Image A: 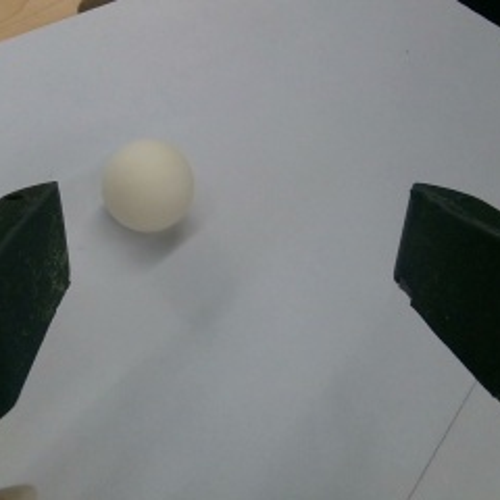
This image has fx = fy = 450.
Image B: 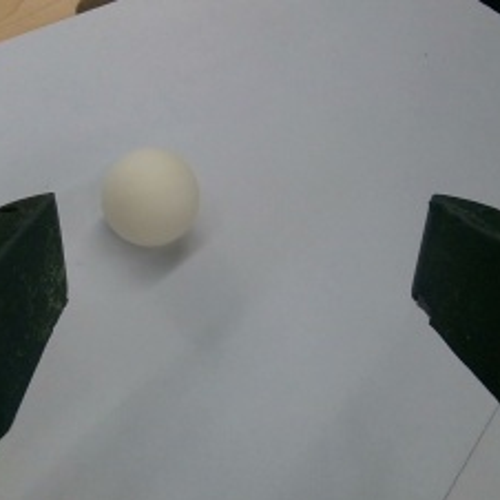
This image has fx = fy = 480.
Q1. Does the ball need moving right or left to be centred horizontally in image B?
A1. Right.

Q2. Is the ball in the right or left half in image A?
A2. Left.

